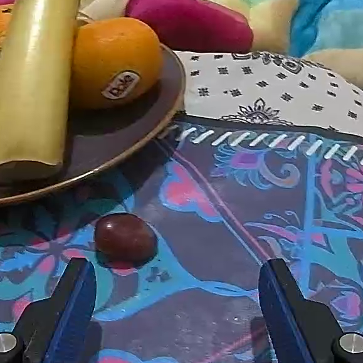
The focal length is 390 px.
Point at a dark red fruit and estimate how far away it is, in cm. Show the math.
Position in the image: (124, 239)
Edges: (94, 238), (156, 238)
Size in the image = 156 - 94 = 62 px
Real size: about 2.5 cm
Distance from the camera = focal length * real size / size in the image = 390 * 2.5 / 62 = 15.7 cm
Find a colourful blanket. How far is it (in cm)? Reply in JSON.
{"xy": [310, 10], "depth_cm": 44.6}
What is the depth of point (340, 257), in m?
0.146
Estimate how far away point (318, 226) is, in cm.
15.9
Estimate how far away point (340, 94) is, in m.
0.233
